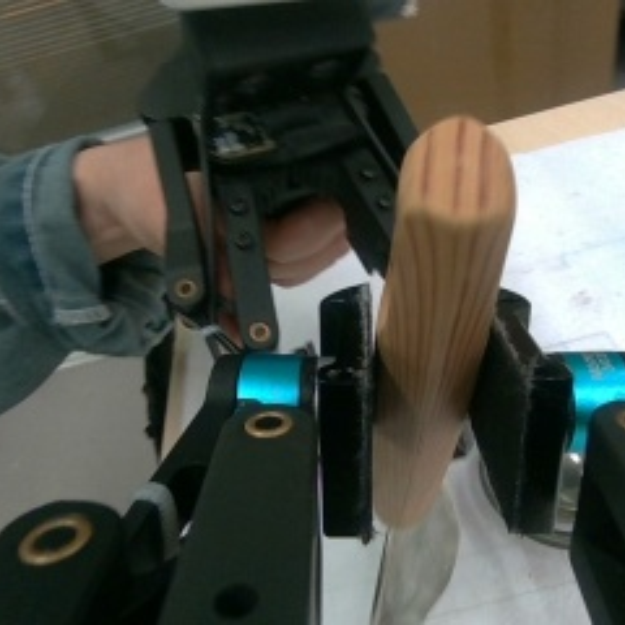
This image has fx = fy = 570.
Does the wooden handle at pixel <457, 196> fit in 0.036 meters of space side to side?
yes
